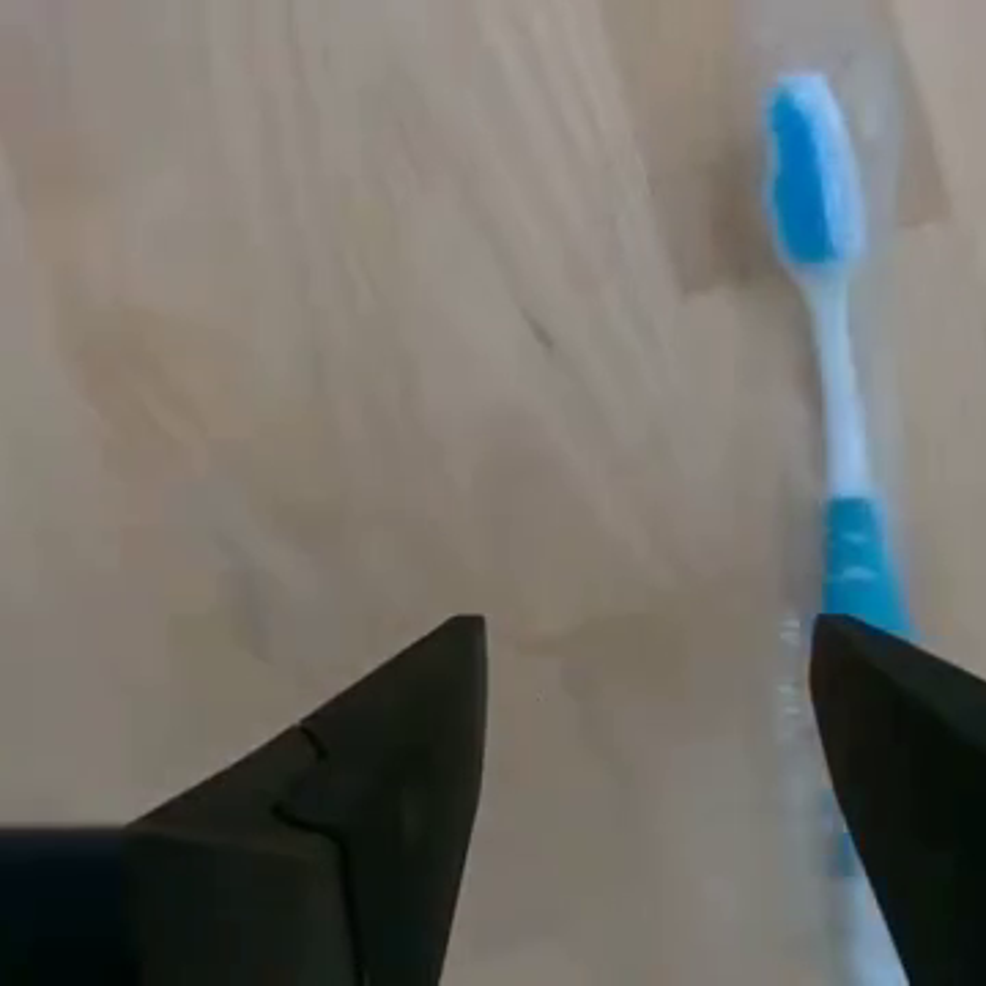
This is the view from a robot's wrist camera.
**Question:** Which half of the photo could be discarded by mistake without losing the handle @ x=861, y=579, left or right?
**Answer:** left

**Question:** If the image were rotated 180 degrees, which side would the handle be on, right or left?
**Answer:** left

